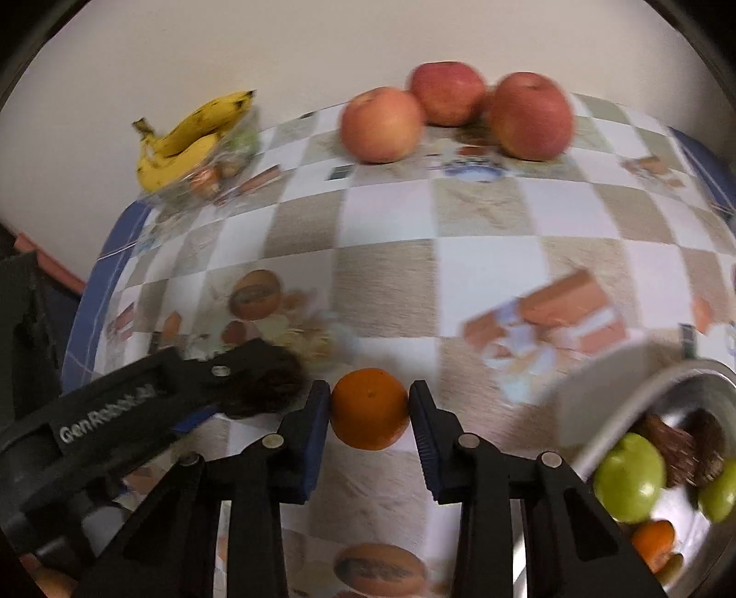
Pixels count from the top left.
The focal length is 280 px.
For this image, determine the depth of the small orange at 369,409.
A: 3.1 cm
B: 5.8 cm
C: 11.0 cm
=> C
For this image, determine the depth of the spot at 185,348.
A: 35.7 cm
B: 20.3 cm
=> B
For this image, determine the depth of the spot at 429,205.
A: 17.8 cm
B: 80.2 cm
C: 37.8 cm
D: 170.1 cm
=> A
